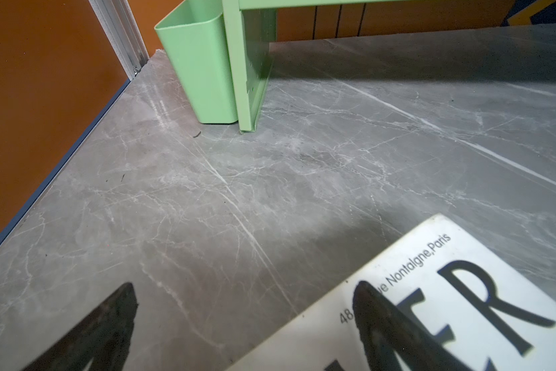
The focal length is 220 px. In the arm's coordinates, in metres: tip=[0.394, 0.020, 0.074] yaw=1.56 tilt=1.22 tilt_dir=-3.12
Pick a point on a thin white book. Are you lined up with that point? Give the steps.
Thin white book: pixel (501, 325)
Where the gripper would land if lowered straight down: (253, 327)
Gap right in the image ≈ 0.101 m
Gap up in the image ≈ -0.011 m
Image right, in the arm's axes = (cos(yaw), sin(yaw)) = (cos(1.56), sin(1.56)) = (0.011, 1.000)
Image up, in the arm's axes = (-sin(yaw), cos(yaw)) = (-1.000, 0.011)
Move = gap right · image right + gap up · image up = 0.101 · (0.011, 1.000) + (-0.011) · (-1.000, 0.011) = (0.012, 0.101) m
Target = tip + move = (0.394, 0.020) + (0.012, 0.101) = (0.406, 0.121) m
Distance to move = √(0.012² + 0.101²) = 0.102 m
Lined up (within 0.02 m)? 0.102 ≥ 0.02, so no
